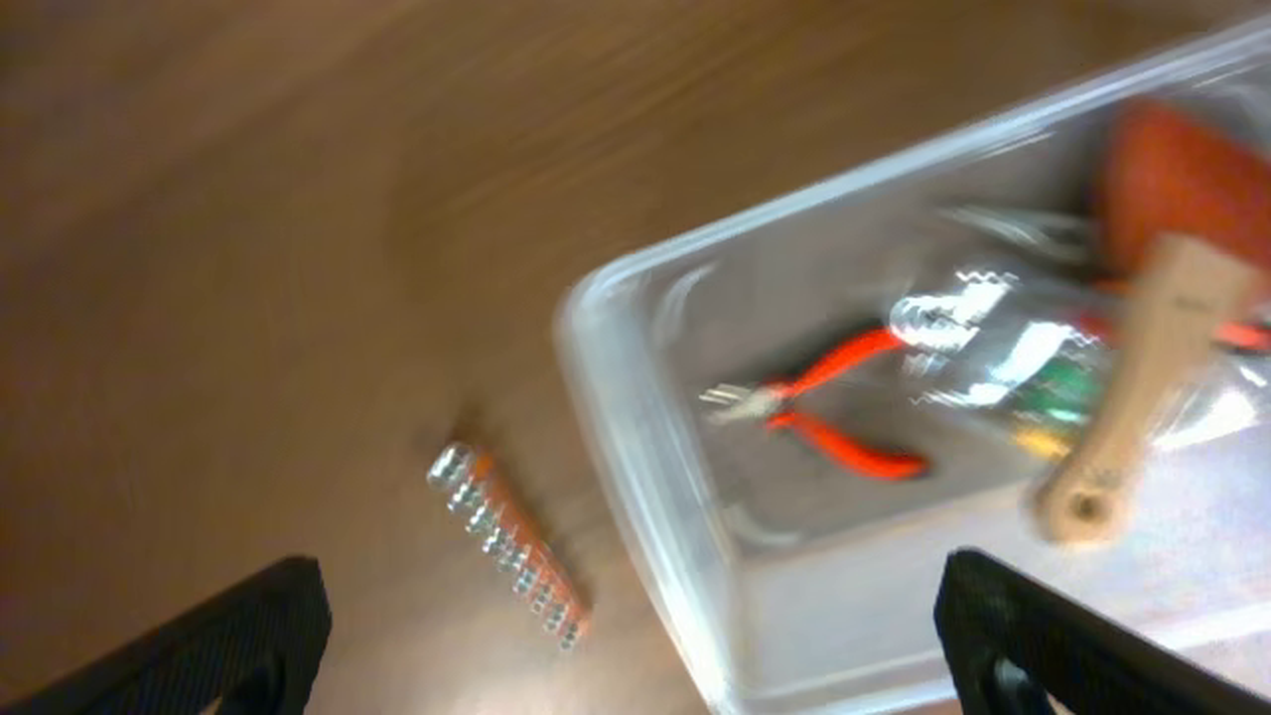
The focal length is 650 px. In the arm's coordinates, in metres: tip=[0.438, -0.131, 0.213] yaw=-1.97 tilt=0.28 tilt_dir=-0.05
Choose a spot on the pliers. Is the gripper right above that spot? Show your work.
Pliers: at (747, 404)
Where the gripper would land: (680, 343)
Gap right in the image ≈ 0.033 m
Gap up in the image ≈ -0.029 m
Image right, in the arm's axes = (cos(yaw), sin(yaw)) = (cos(-1.97), sin(-1.97)) = (-0.389, -0.921)
Image up, in the arm's axes = (-sin(yaw), cos(yaw)) = (0.921, -0.389)
Move = gap right × image right + gap up × image up = 0.033 × (-0.389, -0.921) + (-0.029) × (0.921, -0.389) = (-0.040, -0.019) m
New position = tip + move = (0.438, -0.131) + (-0.040, -0.019) = (0.398, -0.150) m
Length of the move = √((-0.040)² + (-0.019)²) = 0.044 m
Lined up (within 0.02 m)? 0.044 ≥ 0.02, so no
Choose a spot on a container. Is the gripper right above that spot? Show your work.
Container: at (787, 549)
Where the gripper would land: (680, 343)
Gap right in the image ≈ 0.058 m
Gap up in the image ≈ -0.106 m
Image right, in the arm's axes = (cos(yaw), sin(yaw)) = (cos(-1.97), sin(-1.97)) = (-0.389, -0.921)
Image up, in the arm's axes = (-sin(yaw), cos(yaw)) = (0.921, -0.389)
Move = gap right × image right + gap up × image up = 0.058 × (-0.389, -0.921) + (-0.106) × (0.921, -0.389) = (-0.120, -0.012) m
New position = tip + move = (0.438, -0.131) + (-0.120, -0.012) = (0.318, -0.143) m
Length of the move = √((-0.120)² + (-0.012)²) = 0.121 m
Lined up (within 0.02 m)? 0.121 ≥ 0.02, so no
